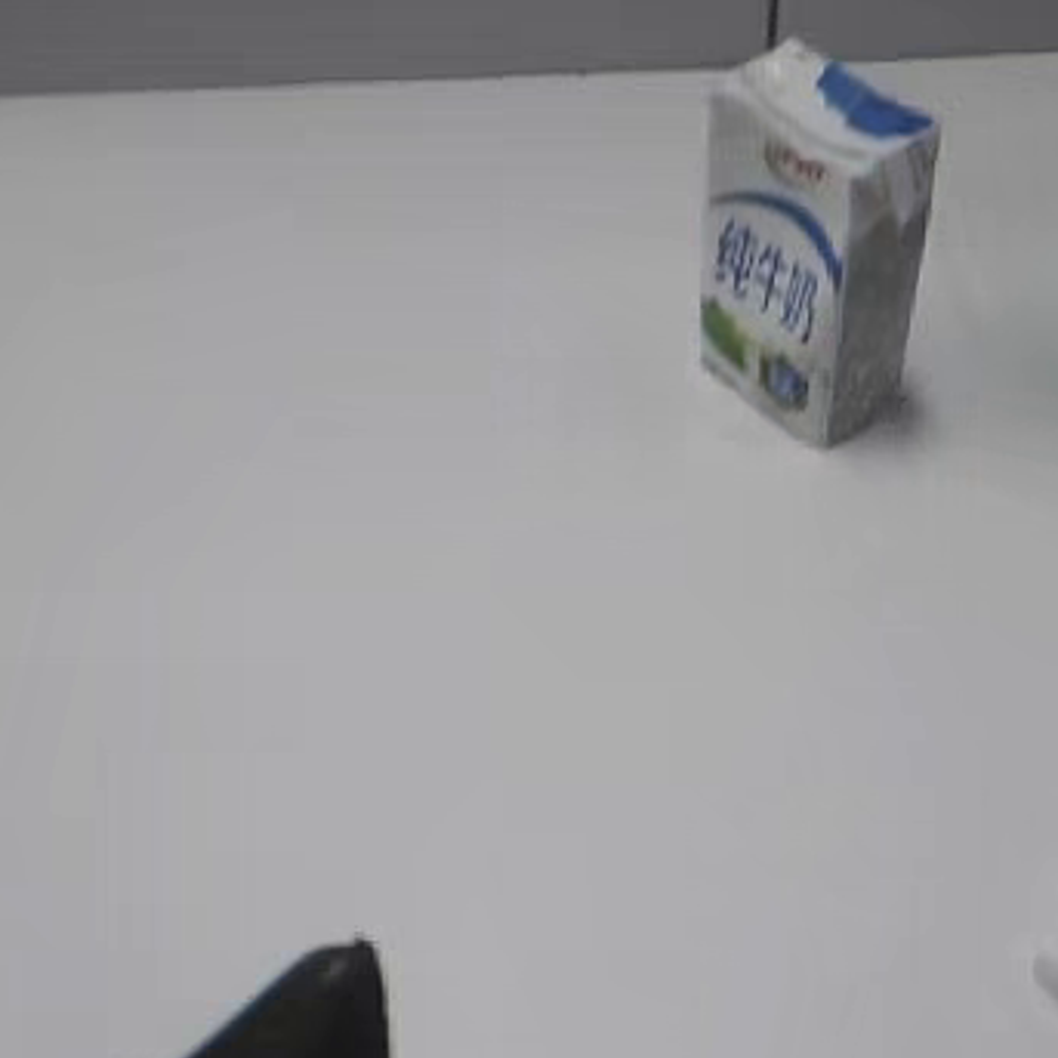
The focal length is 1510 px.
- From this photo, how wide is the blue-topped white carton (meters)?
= 0.068
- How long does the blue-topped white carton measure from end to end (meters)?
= 0.111
